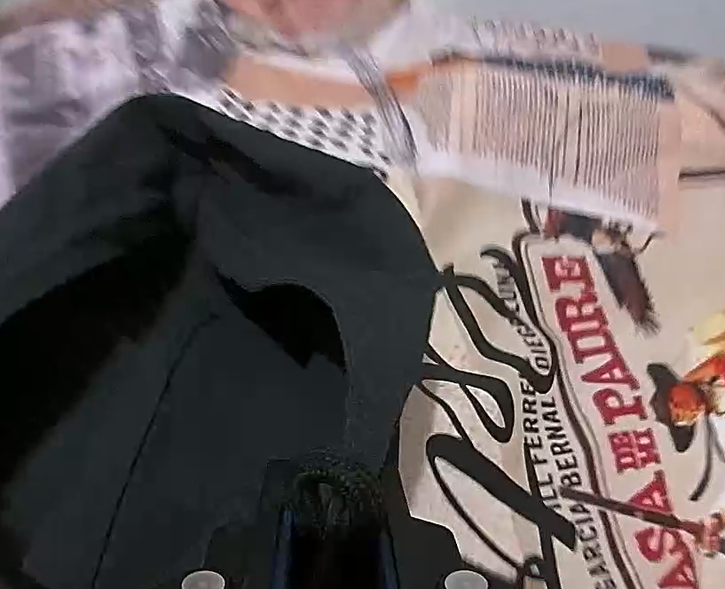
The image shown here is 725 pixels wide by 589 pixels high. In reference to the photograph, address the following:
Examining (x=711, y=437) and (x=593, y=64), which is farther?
(x=593, y=64)

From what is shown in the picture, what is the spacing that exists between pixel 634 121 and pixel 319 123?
0.841ft

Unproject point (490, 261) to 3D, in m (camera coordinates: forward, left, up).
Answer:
(0.353, -0.084, 0.023)

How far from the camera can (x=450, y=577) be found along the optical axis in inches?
2.95

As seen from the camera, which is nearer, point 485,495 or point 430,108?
point 485,495

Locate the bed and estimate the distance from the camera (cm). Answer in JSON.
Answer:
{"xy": [652, 185], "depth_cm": 39.1}

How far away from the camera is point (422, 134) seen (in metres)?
0.39

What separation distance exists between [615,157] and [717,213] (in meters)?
0.10

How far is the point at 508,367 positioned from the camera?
28.9cm

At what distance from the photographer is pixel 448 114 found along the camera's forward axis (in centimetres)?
39.3

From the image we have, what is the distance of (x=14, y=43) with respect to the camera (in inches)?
14.62

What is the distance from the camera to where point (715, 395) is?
0.32m

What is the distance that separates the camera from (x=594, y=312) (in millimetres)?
346

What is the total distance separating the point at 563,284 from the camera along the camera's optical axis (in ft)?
1.17

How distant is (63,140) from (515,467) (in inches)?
14.65

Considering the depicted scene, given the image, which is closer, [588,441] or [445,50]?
[588,441]

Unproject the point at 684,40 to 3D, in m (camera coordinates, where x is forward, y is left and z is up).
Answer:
(0.980, -0.726, 0.586)

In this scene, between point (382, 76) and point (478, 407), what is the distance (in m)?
0.29
